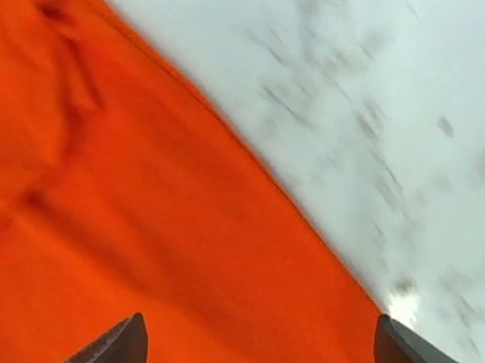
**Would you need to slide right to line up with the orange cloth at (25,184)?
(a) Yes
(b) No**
(b)

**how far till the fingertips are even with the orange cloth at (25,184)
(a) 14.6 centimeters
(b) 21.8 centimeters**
(a)

